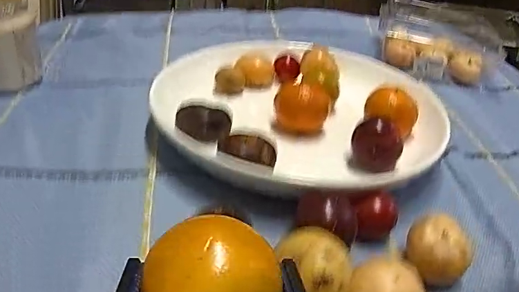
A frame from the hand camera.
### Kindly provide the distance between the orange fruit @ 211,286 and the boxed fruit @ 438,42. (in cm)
It comes to 52.4 cm.

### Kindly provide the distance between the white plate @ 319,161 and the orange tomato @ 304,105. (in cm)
It comes to 4.7 cm.

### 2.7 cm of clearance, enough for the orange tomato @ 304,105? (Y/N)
N.

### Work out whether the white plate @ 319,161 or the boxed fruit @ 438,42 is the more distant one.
I think the boxed fruit.

